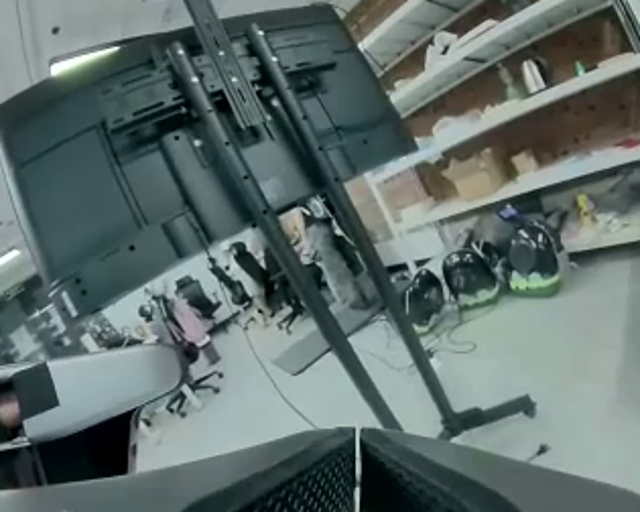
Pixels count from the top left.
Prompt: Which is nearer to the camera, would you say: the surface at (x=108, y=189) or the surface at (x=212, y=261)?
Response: The surface at (x=108, y=189).

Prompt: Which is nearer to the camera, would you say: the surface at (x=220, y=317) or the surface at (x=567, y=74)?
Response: The surface at (x=567, y=74).

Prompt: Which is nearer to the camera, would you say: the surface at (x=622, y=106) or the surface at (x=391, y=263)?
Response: The surface at (x=622, y=106).

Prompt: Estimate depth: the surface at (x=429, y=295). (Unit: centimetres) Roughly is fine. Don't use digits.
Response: One hundred seventy-five centimetres.

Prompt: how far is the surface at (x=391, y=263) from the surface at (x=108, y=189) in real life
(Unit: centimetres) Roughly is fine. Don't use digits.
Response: Three hundred nineteen centimetres.

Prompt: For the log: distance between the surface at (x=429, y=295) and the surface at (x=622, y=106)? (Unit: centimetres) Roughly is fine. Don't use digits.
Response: One hundred ninety centimetres.

